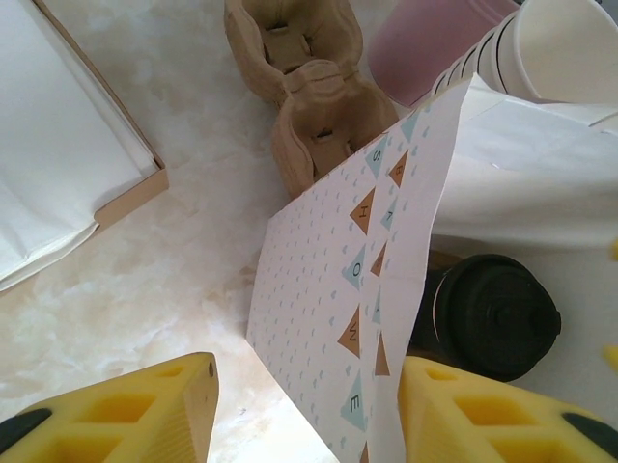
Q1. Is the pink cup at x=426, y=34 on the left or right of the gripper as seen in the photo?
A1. I'd say right.

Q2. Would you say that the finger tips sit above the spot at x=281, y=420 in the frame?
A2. Yes.

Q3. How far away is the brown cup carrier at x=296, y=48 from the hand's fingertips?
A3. 32.7 cm.

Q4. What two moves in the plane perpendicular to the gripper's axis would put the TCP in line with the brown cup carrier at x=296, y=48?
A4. Move 0.8 cm to the left and 7.3 cm up.

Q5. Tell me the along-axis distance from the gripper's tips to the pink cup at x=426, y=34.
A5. 30.2 cm from the fingertips.

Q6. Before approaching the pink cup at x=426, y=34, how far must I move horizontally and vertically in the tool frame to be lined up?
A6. The sideways and vertical offset from the gripper's axis to the pink cup at x=426, y=34 is 10.5 cm to the right and 8.5 cm up.

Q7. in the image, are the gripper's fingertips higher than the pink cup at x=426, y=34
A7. No.

